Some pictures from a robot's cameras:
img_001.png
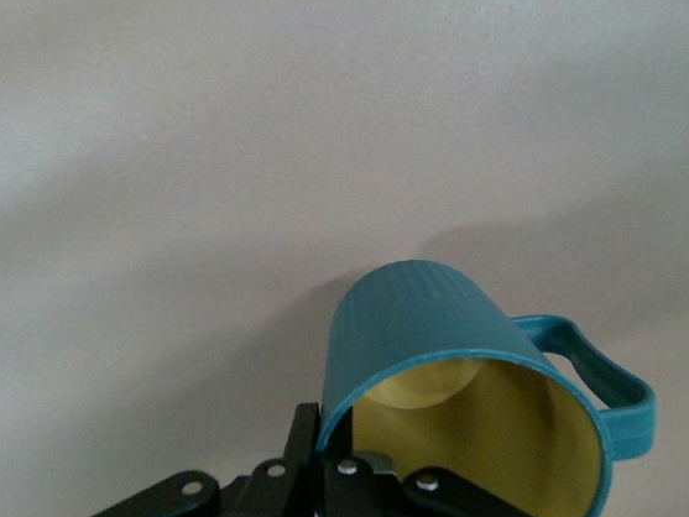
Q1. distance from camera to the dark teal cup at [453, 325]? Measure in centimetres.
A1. 14 centimeters

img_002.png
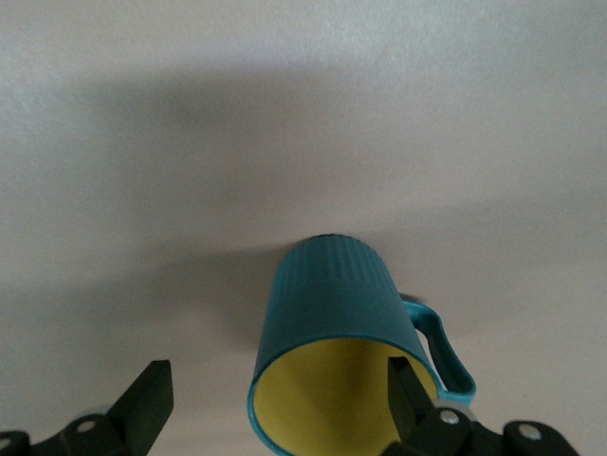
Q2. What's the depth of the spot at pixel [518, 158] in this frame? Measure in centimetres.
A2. 20 centimeters

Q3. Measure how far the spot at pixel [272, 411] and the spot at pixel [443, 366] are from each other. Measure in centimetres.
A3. 10 centimeters

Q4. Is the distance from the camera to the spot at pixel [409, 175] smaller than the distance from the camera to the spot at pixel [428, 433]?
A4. no

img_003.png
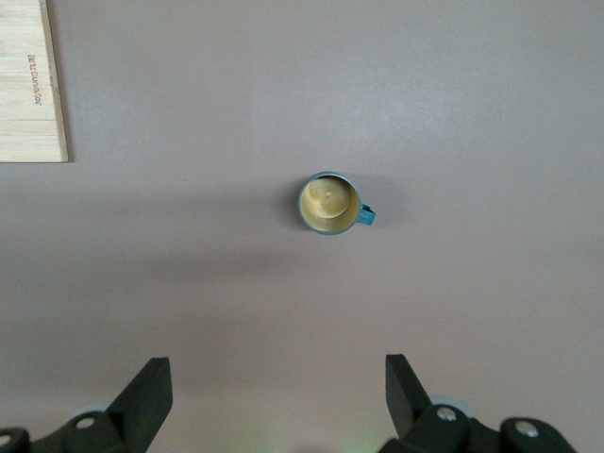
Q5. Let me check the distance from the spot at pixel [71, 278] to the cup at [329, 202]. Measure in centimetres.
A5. 46 centimeters

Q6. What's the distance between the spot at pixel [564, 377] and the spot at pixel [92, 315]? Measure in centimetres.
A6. 82 centimeters

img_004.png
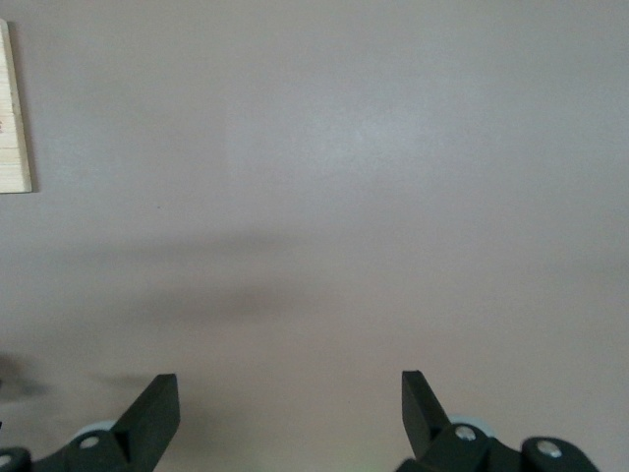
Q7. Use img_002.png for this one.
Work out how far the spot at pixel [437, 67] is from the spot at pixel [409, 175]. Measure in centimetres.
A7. 6 centimeters

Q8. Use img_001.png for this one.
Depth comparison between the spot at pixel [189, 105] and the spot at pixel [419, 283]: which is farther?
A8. the spot at pixel [189, 105]

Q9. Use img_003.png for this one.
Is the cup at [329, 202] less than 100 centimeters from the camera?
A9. yes

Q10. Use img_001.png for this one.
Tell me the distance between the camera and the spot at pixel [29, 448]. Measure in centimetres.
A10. 31 centimeters

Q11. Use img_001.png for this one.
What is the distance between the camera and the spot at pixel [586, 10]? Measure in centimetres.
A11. 23 centimeters

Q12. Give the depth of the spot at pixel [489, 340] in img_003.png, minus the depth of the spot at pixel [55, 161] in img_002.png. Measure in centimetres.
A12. 41 centimeters

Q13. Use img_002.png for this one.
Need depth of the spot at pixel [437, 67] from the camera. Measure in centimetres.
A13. 18 centimeters

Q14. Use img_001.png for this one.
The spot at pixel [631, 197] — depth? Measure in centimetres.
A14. 26 centimeters

